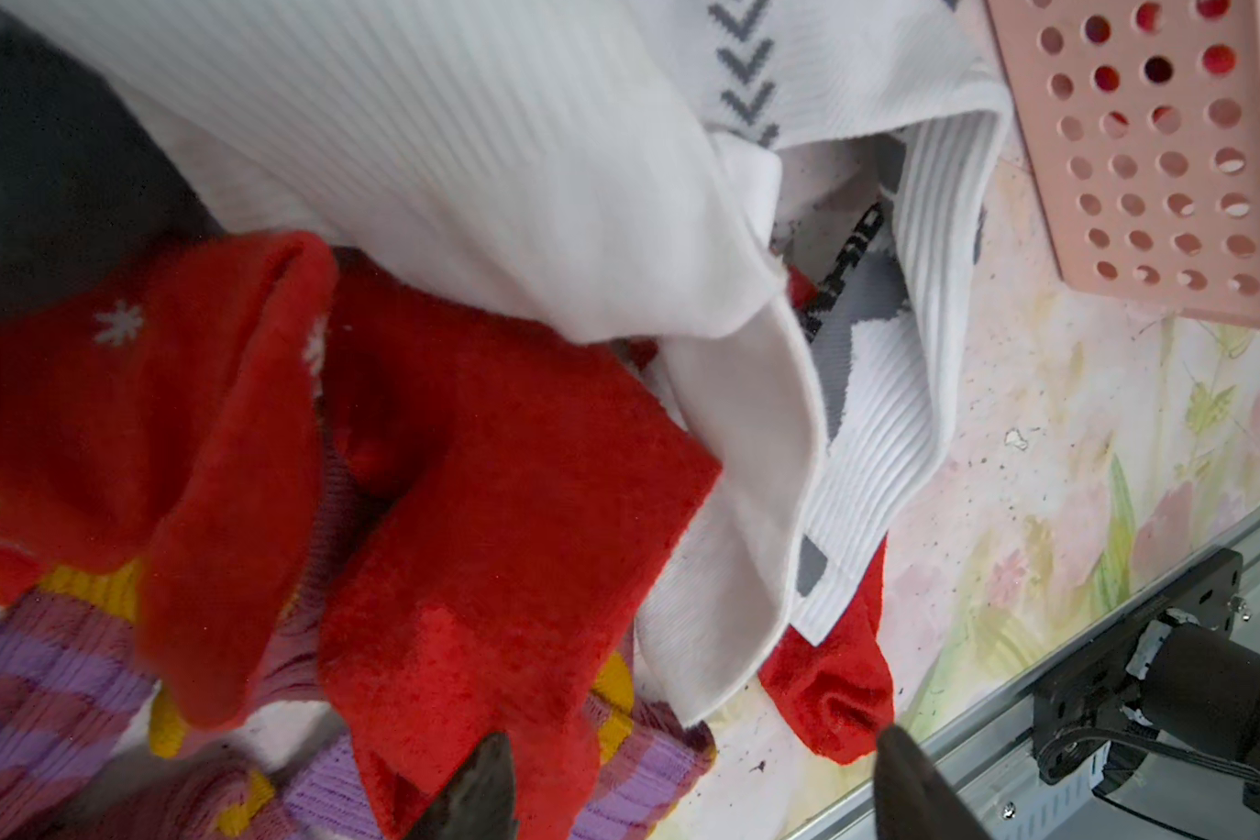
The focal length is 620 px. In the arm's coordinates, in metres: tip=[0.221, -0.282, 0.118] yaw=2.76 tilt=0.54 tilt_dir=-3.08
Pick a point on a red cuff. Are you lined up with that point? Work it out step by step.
Red cuff: pixel (492, 547)
Where the gripper would land: (622, 657)
Offset right in the picture ~ -0.020 m
Offset up in the picture ~ 0.021 m
Picture right, in the arm's axes = (cos(yaw), sin(yaw)) = (cos(2.76), sin(2.76)) = (-0.928, 0.372)
Picture up, in the arm's axes = (-sin(yaw), cos(yaw)) = (-0.372, -0.928)
Move = offset right * picture right + offset up * picture up = -0.020 * (-0.928, 0.372) + 0.021 * (-0.372, -0.928) = (0.011, -0.027) m
Target = tip + move = (0.221, -0.282) + (0.011, -0.027) = (0.232, -0.309) m
Length of the move = sqrt(0.011**2 + (-0.027)**2) = 0.029 m
Lined up (within 0.02 m)? 0.029 >= 0.02, so no
